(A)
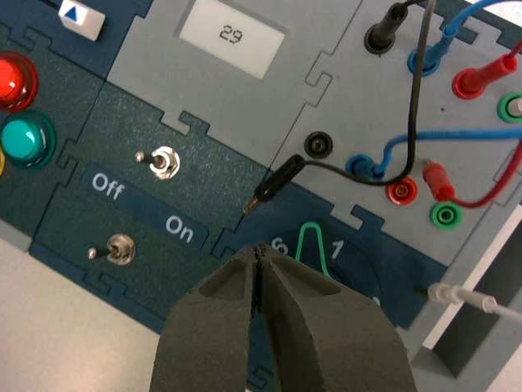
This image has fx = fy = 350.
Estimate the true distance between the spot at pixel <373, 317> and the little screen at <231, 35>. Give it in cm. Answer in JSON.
{"answer_cm": 14.8}
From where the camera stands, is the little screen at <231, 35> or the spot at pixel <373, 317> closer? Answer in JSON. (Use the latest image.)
{"answer": "spot at pixel <373, 317>"}
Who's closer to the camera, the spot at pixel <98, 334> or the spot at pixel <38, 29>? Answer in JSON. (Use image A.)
{"answer": "spot at pixel <38, 29>"}
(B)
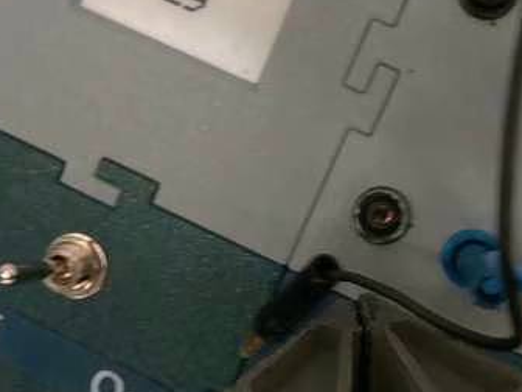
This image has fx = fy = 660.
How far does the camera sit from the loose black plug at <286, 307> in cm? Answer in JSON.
{"answer_cm": 14.2}
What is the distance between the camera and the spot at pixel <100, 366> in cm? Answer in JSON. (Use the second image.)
{"answer_cm": 17.5}
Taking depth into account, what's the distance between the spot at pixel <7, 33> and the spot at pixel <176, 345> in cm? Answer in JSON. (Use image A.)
{"answer_cm": 20.2}
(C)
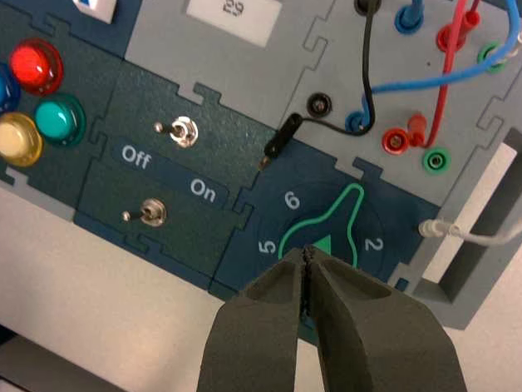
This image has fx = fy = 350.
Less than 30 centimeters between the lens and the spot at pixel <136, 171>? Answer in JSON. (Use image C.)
{"answer": true}
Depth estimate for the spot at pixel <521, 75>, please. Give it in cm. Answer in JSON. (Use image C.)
{"answer_cm": 16.8}
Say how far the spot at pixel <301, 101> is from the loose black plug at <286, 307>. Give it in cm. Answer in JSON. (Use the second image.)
{"answer_cm": 4.9}
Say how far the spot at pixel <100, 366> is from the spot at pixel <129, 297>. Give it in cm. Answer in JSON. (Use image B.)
{"answer_cm": 2.0}
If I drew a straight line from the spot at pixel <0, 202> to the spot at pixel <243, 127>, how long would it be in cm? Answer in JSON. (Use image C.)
{"answer_cm": 28.2}
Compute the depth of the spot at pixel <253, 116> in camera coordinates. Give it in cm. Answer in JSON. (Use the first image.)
{"answer_cm": 17.5}
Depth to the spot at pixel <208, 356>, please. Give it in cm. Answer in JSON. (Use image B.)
{"answer_cm": 16.8}
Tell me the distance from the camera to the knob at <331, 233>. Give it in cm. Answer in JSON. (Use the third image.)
{"answer_cm": 20.0}
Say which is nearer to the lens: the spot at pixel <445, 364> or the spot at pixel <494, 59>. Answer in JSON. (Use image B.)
{"answer": "spot at pixel <445, 364>"}
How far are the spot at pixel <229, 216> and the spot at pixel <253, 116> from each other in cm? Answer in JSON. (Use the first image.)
{"answer_cm": 5.2}
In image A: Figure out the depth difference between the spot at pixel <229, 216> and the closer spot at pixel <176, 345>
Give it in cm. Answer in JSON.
{"answer_cm": 11.0}
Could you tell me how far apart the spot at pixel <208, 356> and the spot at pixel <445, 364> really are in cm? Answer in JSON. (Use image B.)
{"answer_cm": 8.3}
